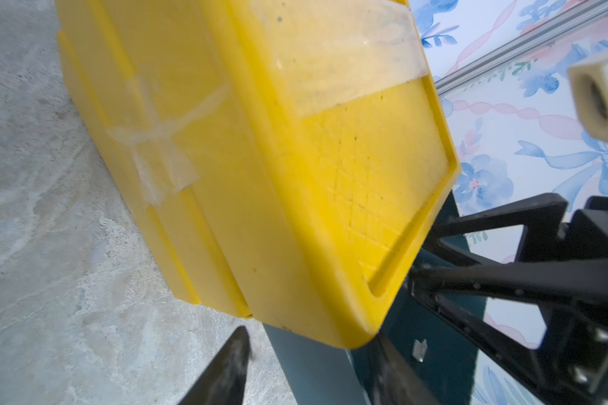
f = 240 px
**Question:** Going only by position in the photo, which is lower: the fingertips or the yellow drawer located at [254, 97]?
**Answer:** The fingertips.

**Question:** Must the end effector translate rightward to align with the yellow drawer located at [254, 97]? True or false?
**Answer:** False.

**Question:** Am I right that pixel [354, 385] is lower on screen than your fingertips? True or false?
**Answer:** True.

